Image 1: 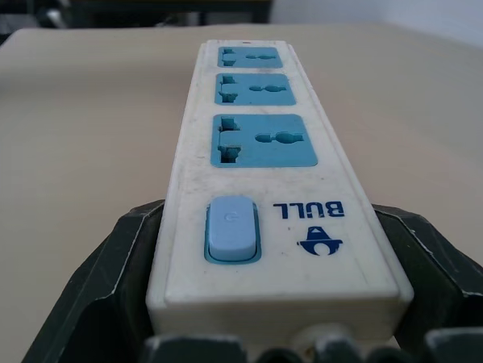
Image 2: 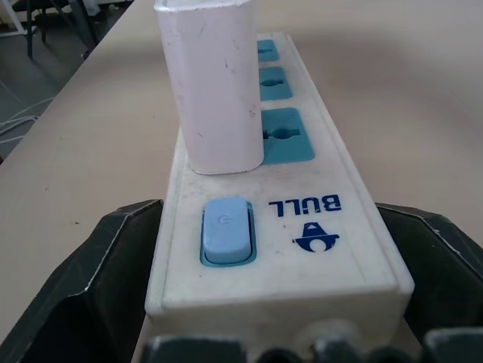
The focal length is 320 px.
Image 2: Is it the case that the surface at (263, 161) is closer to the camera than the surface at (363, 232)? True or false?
false
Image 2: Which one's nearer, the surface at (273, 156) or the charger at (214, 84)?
the charger at (214, 84)
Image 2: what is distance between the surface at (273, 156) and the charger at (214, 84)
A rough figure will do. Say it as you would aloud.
twenty-nine millimetres
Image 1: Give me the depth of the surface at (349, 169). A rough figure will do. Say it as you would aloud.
ninety millimetres
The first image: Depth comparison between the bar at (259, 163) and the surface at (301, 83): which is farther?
the surface at (301, 83)
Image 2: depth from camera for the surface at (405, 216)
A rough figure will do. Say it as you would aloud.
seventy-nine millimetres
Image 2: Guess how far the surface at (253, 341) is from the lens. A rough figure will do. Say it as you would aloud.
sixty-nine millimetres
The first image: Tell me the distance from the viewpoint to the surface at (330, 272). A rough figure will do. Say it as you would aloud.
sixty-four millimetres
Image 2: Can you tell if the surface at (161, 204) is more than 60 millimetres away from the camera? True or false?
true
